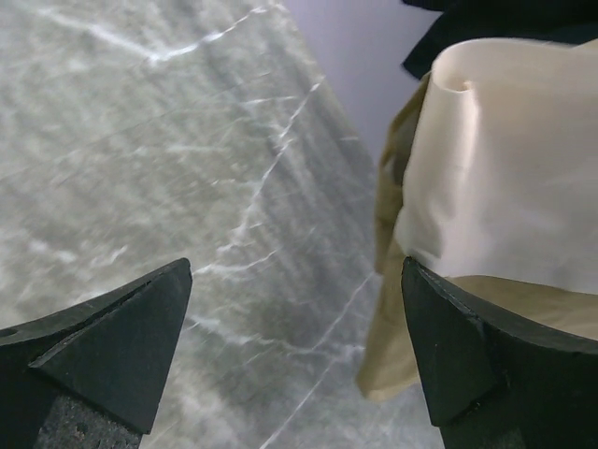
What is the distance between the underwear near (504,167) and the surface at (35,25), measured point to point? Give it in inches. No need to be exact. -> About 9 in.
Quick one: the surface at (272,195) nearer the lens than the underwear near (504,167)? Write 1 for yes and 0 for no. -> 0
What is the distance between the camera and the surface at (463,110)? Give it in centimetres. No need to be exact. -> About 11 cm.
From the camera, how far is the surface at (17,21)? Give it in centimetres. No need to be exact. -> About 18 cm.
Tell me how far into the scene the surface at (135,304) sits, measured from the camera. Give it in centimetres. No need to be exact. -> About 10 cm.
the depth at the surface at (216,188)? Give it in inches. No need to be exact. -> About 10 in.
